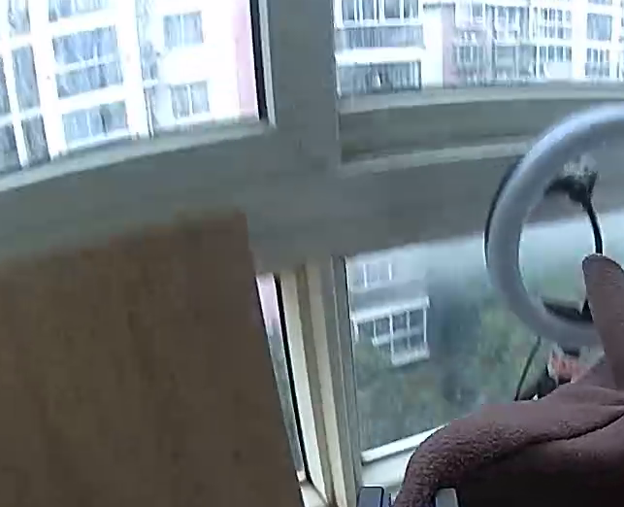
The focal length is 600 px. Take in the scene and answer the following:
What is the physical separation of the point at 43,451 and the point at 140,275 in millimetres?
155

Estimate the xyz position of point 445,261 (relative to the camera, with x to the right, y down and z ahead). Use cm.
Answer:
(14.4, 0.8, 63.4)

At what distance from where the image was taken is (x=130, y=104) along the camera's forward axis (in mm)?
462

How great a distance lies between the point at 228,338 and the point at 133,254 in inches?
3.71

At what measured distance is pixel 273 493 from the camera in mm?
470

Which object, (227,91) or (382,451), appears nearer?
(227,91)

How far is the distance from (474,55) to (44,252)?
1.437ft

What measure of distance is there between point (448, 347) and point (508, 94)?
298 millimetres

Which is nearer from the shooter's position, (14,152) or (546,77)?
(14,152)

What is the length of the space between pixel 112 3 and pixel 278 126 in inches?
6.82

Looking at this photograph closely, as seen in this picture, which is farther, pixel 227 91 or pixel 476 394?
pixel 476 394

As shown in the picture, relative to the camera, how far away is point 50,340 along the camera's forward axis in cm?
40.1

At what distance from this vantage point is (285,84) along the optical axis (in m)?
0.466

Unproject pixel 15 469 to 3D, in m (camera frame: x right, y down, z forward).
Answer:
(-0.237, 0.154, 0.403)

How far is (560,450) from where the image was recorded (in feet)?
0.367

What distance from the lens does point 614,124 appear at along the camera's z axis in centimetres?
43.9

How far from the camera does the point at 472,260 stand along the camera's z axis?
25.28 inches

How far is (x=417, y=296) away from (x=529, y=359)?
189 millimetres

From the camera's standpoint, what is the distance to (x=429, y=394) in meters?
0.694

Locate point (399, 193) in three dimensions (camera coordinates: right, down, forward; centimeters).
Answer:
(7.3, -5.1, 50.4)

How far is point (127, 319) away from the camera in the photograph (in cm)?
41.6
